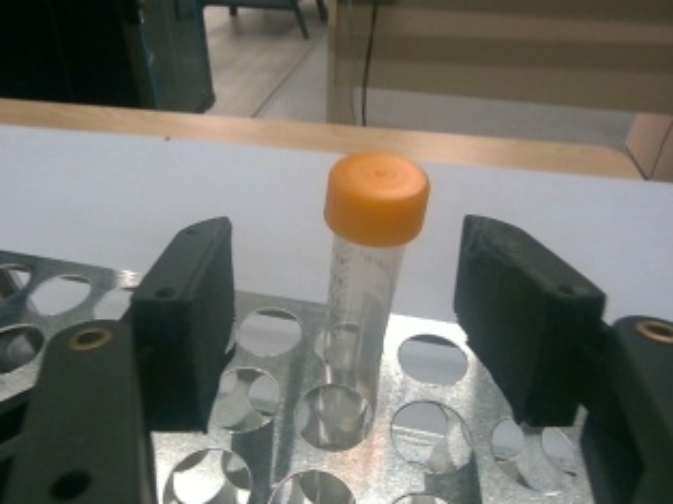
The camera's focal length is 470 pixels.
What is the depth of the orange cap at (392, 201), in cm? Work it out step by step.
Physical span: about 2.0 cm
Opposite edges: (329, 190), (426, 208)
Span in the image = sqrt((426 - 329)^2 + (208 - 190)^2) = 99 px
Distance = focal length * physical span / span in the image = 470 * 2.0 / 99 = 9.5 cm
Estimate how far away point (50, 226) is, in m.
0.31
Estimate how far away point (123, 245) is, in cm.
28.9
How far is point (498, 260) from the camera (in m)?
0.09
